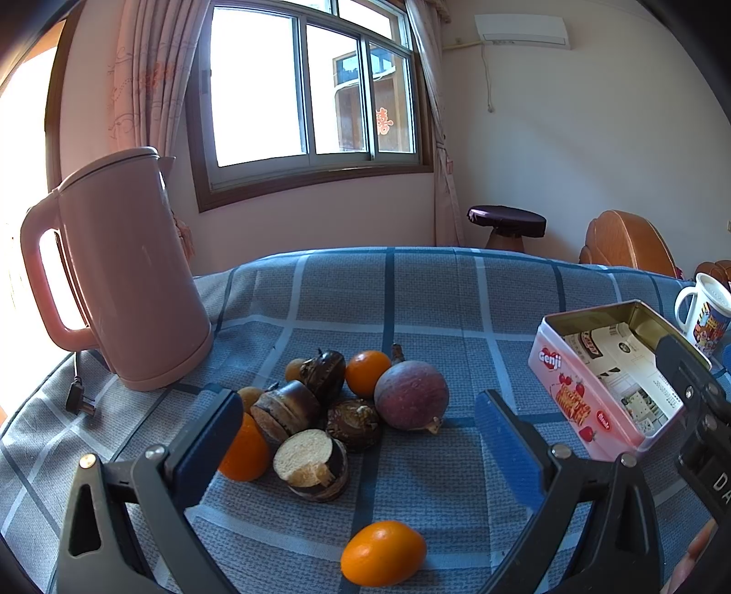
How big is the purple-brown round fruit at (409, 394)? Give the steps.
Actual span ~ 4.7 cm
Edge pixels: (374, 390), (448, 400)
Apparent span = sqrt((448 - 374)**2 + (400 - 390)**2) = 75 px
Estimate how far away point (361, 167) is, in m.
1.45
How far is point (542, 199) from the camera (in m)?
1.81
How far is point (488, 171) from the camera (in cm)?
199.4
